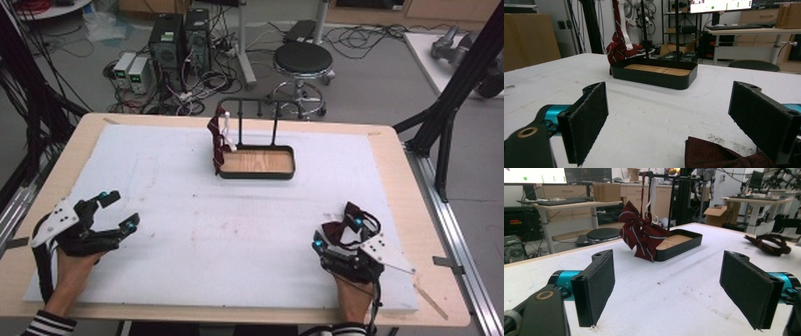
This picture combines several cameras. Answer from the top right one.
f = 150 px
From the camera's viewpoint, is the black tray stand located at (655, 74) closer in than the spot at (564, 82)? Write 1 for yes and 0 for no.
1
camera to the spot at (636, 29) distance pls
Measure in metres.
approx. 3.085 m
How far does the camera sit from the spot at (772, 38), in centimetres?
approx. 195.7 cm
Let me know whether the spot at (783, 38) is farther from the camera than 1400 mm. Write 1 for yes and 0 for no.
1
